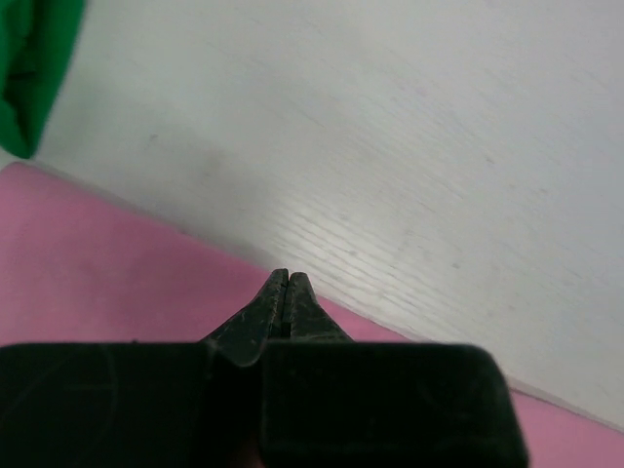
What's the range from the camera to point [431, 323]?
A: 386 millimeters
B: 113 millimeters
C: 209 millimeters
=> C: 209 millimeters
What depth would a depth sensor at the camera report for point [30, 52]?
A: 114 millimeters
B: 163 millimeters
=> B: 163 millimeters
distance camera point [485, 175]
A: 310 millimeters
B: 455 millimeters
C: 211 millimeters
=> C: 211 millimeters
